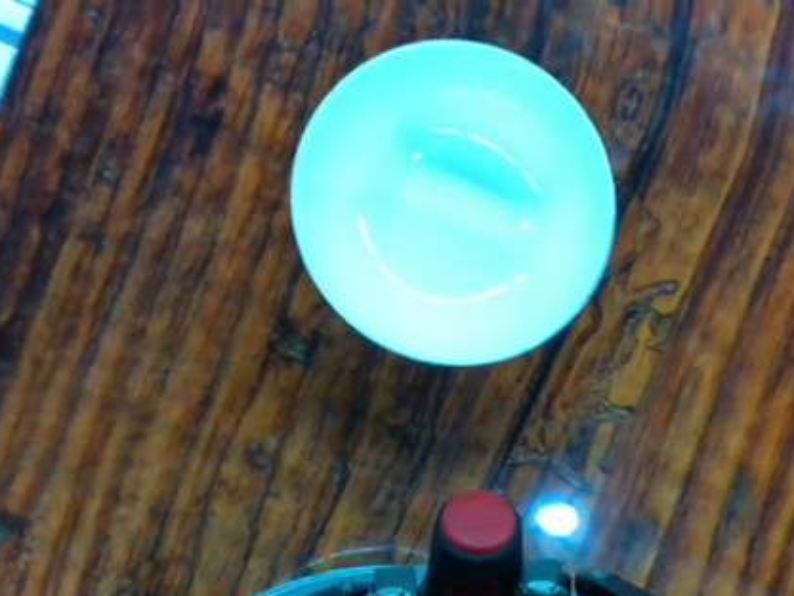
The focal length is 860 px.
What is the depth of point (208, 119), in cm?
46.9
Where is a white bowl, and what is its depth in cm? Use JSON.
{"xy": [453, 191], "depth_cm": 47.5}
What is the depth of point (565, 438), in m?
0.494
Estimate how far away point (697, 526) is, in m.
0.503
